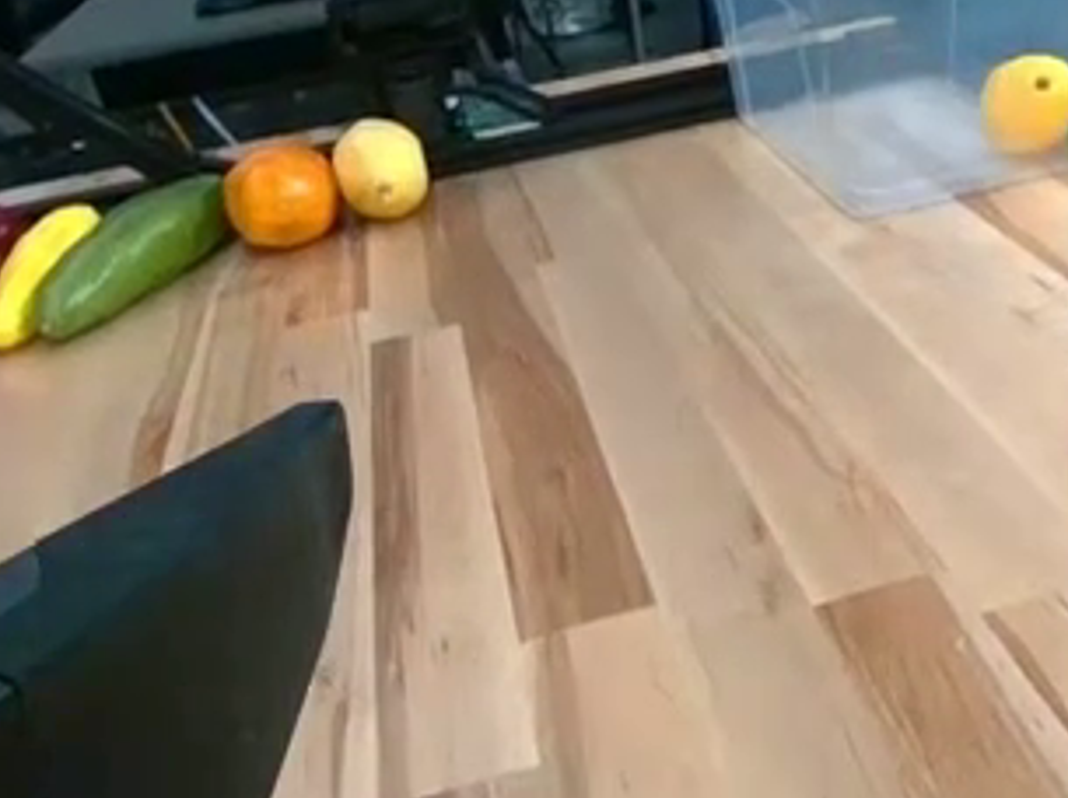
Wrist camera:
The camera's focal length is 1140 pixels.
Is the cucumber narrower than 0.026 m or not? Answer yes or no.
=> No
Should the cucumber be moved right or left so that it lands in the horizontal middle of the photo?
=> right
